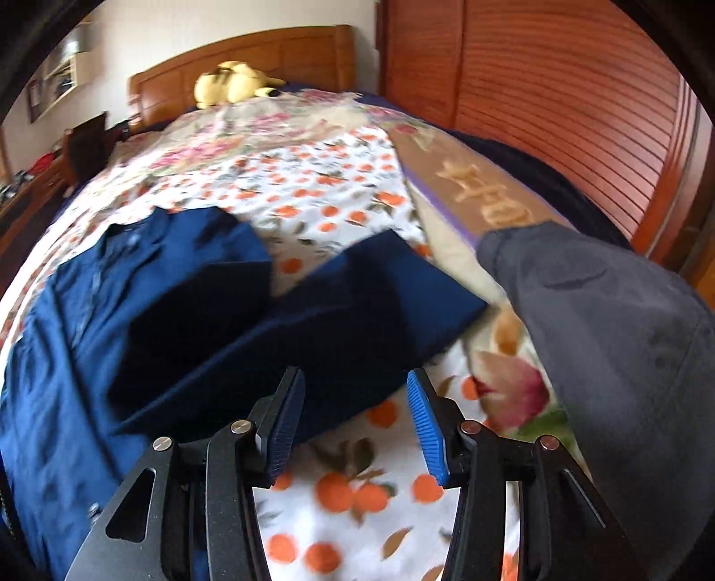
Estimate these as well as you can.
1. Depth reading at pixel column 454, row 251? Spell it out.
Twenty-six centimetres.
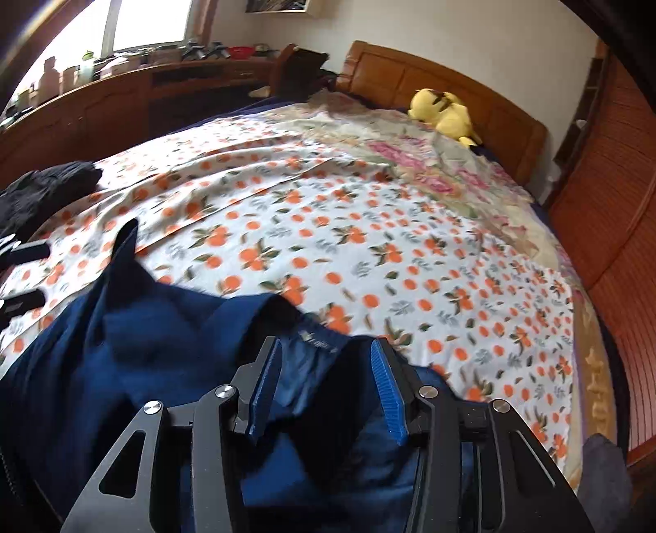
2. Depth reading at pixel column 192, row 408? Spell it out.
Six centimetres.
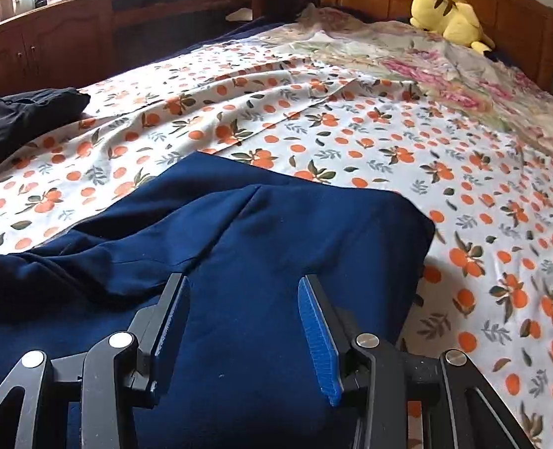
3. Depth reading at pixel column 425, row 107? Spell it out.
Fifty-six centimetres.
